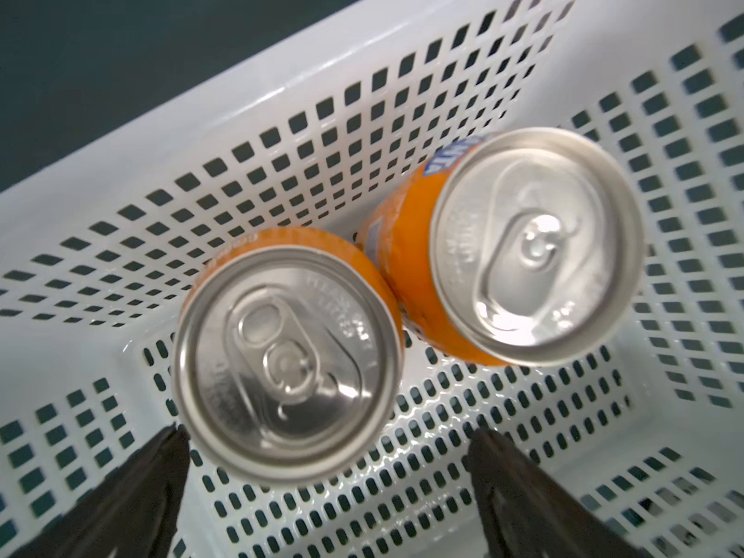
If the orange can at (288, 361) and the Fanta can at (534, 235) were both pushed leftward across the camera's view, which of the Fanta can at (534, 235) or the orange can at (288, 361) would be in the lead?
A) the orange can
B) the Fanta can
A
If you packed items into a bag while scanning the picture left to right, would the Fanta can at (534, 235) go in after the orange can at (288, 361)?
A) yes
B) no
A
